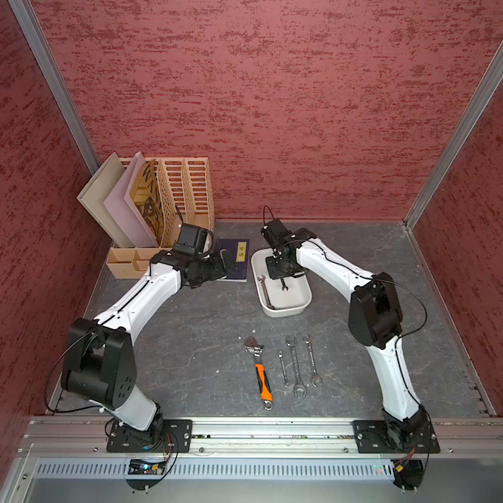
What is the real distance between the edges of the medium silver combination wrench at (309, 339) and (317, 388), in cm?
13.4
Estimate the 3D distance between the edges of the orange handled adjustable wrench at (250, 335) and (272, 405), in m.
0.20
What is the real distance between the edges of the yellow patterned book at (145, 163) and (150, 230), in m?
0.23
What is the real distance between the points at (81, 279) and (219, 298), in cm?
46.6
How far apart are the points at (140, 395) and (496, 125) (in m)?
1.12
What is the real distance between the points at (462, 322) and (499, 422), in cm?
28.1
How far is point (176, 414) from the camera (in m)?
0.79
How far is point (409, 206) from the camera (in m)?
1.22
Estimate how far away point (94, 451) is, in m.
0.73
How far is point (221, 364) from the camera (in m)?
0.87
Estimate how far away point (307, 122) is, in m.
0.94
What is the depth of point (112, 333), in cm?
45.2
